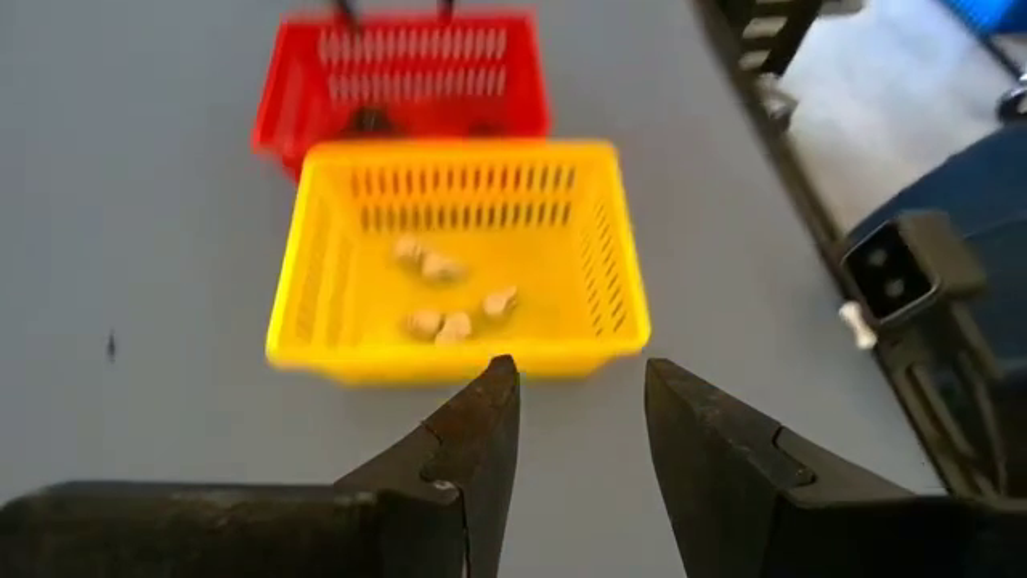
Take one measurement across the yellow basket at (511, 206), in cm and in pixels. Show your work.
Actual size ≈ 15.2 cm
Edge pixels: (282, 264), (635, 255)
Size in the image = √((635 − 282)² + (264 − 255)²) = 353 px
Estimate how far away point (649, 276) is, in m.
0.29
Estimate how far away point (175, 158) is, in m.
0.33
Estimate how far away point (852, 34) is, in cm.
183.7
